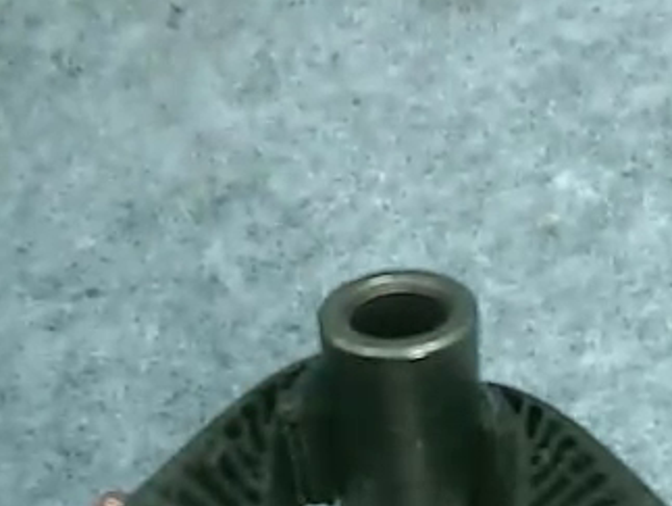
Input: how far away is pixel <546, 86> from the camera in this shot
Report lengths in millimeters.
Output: about 163 mm
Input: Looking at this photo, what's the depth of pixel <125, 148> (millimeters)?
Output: about 185 mm
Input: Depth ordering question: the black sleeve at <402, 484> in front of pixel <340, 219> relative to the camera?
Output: yes
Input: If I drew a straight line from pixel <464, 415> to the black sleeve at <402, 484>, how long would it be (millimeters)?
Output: about 11 mm
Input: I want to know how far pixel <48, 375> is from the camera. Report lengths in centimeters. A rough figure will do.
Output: about 18 cm
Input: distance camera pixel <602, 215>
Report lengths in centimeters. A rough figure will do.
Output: about 16 cm
